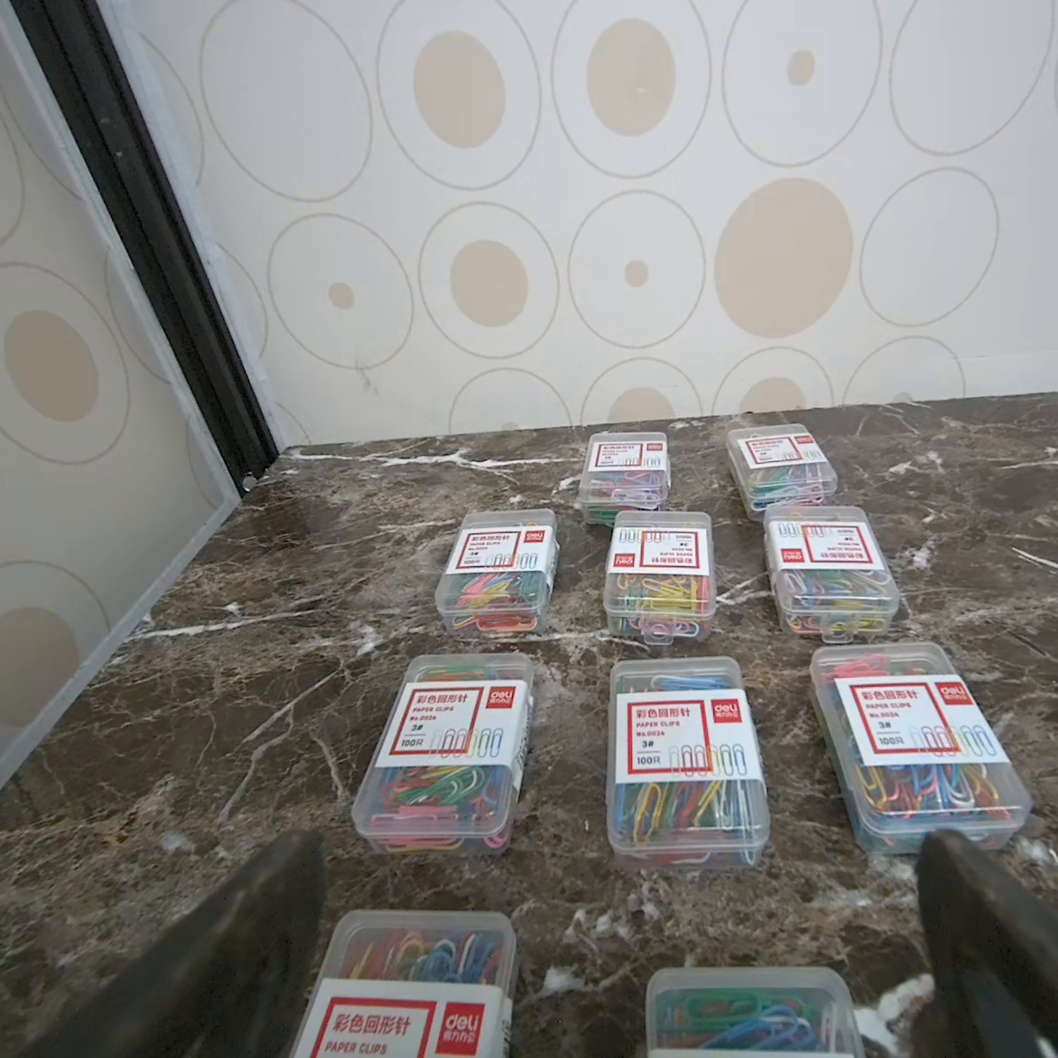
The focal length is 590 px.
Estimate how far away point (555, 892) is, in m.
0.193
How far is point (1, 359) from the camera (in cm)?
31.1
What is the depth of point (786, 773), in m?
0.221
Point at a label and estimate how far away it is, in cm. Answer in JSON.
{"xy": [915, 718], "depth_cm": 20.7}
